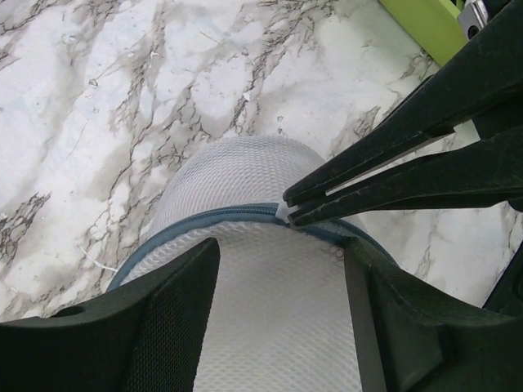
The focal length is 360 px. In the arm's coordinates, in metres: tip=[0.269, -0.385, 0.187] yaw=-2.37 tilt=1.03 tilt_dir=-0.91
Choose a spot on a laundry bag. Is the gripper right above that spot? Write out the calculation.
Laundry bag: at (274, 327)
Where the gripper would land: (280, 244)
Gap right in the picture ≈ 0.000 m
Gap up in the picture ≈ -0.036 m
Picture right, in the arm's axes = (cos(yaw), sin(yaw)) = (cos(-2.37), sin(-2.37)) = (-0.717, -0.697)
Picture up, in the arm's axes = (-sin(yaw), cos(yaw)) = (0.697, -0.717)
Move = gap right × picture right + gap up × picture up = 0.000 × (-0.717, -0.697) + (-0.036) × (0.697, -0.717) = (-0.025, 0.026) m
Goal = tip + move = (0.269, -0.385) + (-0.025, 0.026) = (0.244, -0.359) m
Length of the move = √((-0.025)² + 0.026²) = 0.036 m
Lined up (within 0.02 m)? 0.036 ≥ 0.02, so no
